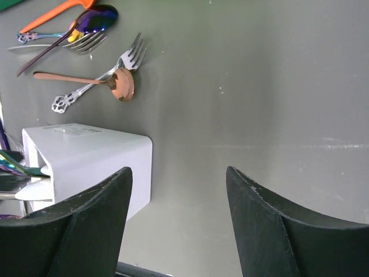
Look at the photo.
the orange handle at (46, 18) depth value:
31cm.
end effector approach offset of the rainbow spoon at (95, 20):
20cm.
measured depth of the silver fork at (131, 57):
27cm.
